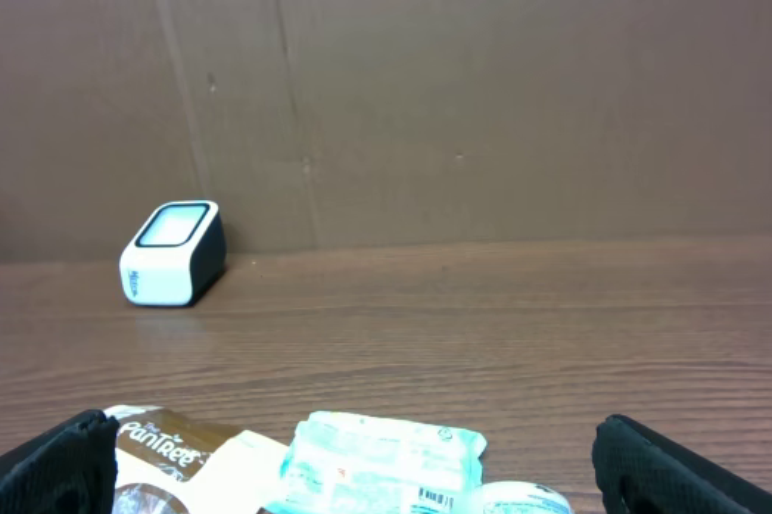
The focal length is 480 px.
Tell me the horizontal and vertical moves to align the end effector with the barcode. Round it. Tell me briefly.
Move the gripper 3 cm to the right and 16 cm down.
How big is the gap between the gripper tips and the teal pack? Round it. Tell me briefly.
Close to 21 cm.
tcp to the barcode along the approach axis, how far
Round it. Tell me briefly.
Around 12 cm forward.
